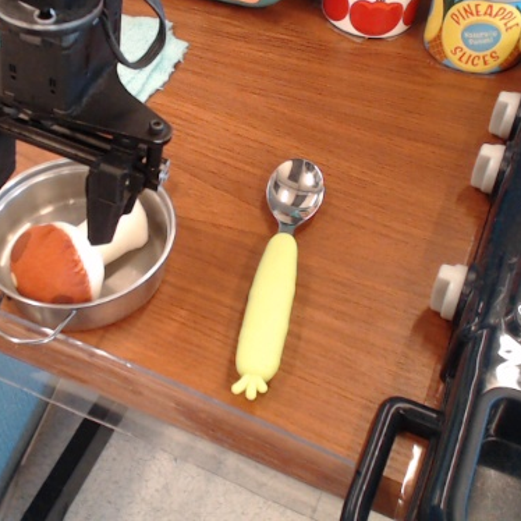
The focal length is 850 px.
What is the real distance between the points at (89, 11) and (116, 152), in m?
0.06
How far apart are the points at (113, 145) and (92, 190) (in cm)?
2.1
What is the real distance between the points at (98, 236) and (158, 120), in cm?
6.1
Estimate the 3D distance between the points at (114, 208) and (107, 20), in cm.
7.3
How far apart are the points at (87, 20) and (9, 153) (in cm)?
10.7
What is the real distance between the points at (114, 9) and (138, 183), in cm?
6.8
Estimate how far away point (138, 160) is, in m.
0.33
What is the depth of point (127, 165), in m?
0.32
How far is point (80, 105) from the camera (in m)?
0.32
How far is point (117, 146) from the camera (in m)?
0.33
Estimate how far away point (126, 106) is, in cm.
32.5
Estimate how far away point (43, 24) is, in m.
0.28
